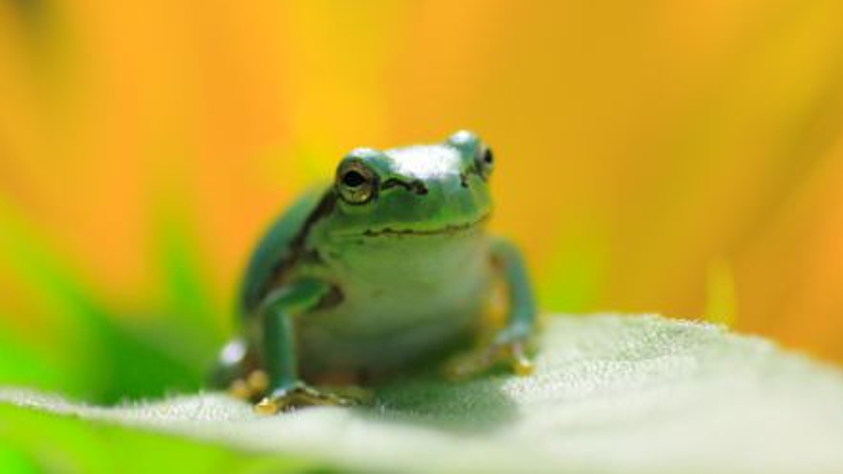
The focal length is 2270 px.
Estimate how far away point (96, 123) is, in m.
0.203
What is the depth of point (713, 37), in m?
0.180
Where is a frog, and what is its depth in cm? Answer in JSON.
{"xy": [381, 280], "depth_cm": 18.1}
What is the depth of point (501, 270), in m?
0.187
